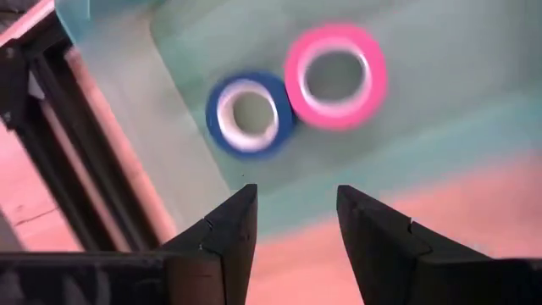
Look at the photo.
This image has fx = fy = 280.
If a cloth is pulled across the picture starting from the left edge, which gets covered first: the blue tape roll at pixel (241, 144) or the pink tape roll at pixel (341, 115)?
the blue tape roll
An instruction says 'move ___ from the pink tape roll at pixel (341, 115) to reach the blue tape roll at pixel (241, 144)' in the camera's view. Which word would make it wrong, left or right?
right
